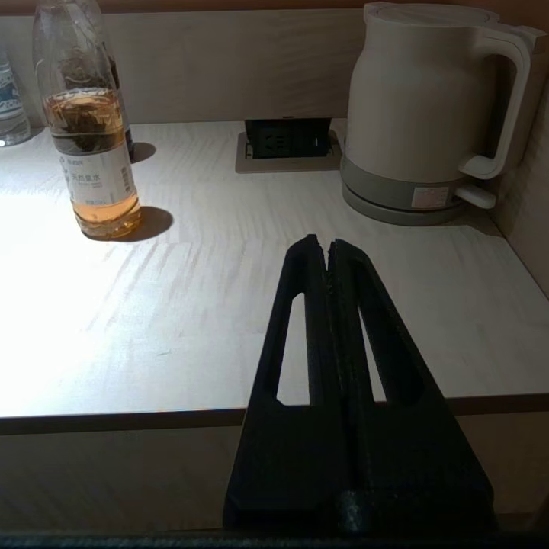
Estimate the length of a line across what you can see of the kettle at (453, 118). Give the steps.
Real size ≈ 16.6 cm
Edges: (349, 99), (528, 133)
Size in pixels = √((528 − 349)² + (133 − 99)²) = 182 px
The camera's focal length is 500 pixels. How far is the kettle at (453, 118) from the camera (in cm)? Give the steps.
Depth = focal length × real size ÷ size in pixels = 500 × 16.6 ÷ 182 = 45.6 cm
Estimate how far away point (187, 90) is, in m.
0.708
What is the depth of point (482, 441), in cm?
35.3
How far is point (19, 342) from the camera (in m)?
0.377
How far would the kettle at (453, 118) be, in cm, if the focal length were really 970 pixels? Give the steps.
Depth = focal length × real size ÷ size in pixels = 970 × 16.6 ÷ 182 = 88.5 cm
